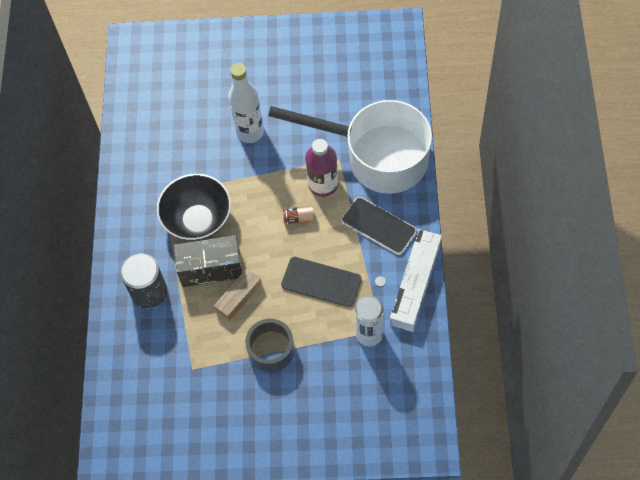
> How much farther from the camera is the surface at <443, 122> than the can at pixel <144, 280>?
100 centimetres.
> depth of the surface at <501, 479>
270 centimetres.
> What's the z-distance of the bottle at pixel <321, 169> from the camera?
223 centimetres.
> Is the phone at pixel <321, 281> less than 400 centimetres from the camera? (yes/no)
Yes.
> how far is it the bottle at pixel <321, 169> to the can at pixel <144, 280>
41 centimetres.
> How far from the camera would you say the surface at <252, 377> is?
216 centimetres.
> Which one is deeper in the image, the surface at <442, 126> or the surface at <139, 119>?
The surface at <442, 126>.
